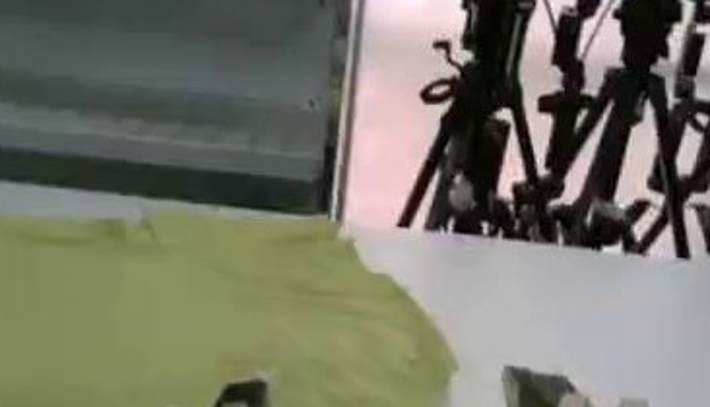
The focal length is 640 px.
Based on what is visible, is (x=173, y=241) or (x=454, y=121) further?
(x=454, y=121)

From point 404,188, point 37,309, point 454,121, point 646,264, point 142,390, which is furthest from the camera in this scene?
point 404,188

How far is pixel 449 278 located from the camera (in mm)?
459

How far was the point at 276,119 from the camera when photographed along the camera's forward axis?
1.208 meters

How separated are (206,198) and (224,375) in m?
1.095

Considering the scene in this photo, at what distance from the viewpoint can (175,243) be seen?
0.470 meters

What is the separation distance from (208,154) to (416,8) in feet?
1.890

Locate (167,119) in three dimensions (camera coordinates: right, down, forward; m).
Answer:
(-0.317, -0.141, 1.119)

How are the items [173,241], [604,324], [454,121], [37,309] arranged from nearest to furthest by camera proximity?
[37,309] < [604,324] < [173,241] < [454,121]

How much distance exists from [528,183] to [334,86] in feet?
1.467

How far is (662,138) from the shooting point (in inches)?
45.57

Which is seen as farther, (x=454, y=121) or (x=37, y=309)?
(x=454, y=121)

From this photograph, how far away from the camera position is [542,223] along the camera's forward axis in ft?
3.752

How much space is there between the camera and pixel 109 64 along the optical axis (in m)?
1.328

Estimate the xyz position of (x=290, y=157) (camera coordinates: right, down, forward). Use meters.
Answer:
(-0.098, -0.067, 0.993)

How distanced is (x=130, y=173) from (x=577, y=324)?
1138mm

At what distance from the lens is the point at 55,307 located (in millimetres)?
362

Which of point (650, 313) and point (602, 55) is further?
point (602, 55)

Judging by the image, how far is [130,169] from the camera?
1353 mm

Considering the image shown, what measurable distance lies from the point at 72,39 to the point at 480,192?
86.6 centimetres

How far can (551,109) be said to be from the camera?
1.069 metres

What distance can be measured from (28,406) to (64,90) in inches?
42.94

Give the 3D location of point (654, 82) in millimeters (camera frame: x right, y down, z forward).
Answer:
(519, -209, 1107)
